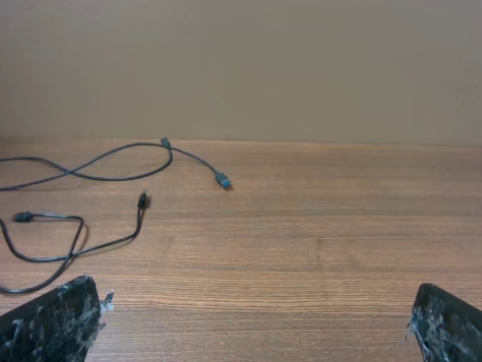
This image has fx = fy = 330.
the plug @ (x=23, y=216) forward distance from tips along the tool axis: 267 millimeters
the plug @ (x=23, y=216) offset from gripper (L/R): 289 millimeters to the left
